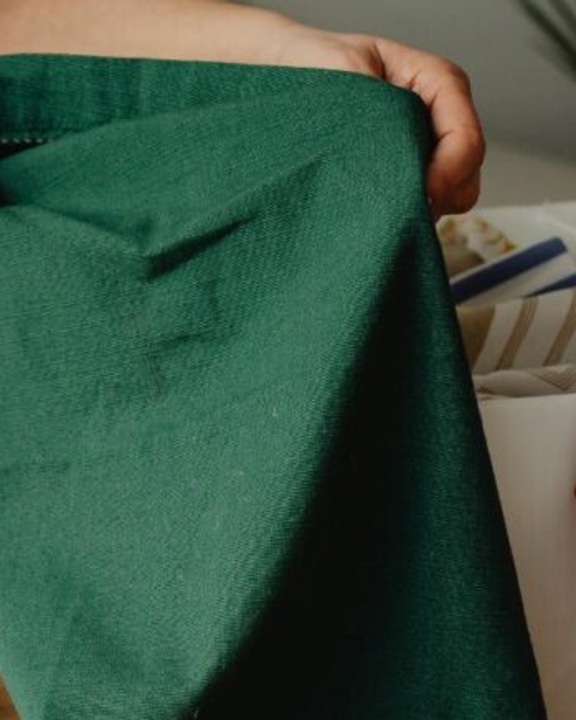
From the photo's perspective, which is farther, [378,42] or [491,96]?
[491,96]

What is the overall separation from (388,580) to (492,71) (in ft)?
10.9

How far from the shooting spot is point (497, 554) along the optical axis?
2.44 ft

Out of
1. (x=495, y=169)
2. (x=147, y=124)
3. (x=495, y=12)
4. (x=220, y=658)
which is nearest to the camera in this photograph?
(x=220, y=658)

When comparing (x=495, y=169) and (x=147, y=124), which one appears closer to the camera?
(x=147, y=124)

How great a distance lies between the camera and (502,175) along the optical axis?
3210 millimetres

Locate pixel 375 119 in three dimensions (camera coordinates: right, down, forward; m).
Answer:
(0.03, -0.09, 0.78)

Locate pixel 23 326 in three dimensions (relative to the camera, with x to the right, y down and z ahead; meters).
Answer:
(-0.10, -0.01, 0.82)

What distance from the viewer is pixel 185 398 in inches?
30.2

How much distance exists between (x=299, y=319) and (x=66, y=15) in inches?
17.9

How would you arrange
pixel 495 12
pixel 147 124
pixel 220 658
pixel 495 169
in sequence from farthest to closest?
1. pixel 495 12
2. pixel 495 169
3. pixel 147 124
4. pixel 220 658

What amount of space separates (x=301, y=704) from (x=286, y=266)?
6.2 inches

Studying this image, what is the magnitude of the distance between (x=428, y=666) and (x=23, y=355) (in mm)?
197

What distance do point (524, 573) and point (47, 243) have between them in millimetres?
221

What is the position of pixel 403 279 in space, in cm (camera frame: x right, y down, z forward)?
(4, -3, 74)

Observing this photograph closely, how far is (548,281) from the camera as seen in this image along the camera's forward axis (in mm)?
1060

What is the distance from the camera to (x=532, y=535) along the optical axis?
80cm

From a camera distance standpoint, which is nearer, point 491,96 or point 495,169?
point 495,169

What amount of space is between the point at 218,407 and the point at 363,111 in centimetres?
12

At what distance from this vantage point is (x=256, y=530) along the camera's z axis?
72cm

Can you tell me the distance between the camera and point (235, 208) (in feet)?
2.55

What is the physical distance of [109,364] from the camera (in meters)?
0.79

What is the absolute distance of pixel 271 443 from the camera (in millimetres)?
728
